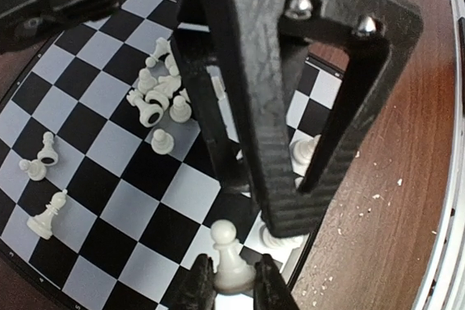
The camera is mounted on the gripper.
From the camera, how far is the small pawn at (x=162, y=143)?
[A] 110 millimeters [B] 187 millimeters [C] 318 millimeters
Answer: B
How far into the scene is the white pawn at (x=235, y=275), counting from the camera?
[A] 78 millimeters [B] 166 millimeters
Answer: A
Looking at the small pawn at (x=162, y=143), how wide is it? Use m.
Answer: 0.016 meters
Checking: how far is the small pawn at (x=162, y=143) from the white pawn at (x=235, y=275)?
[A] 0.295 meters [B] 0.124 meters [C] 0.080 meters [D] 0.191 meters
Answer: B
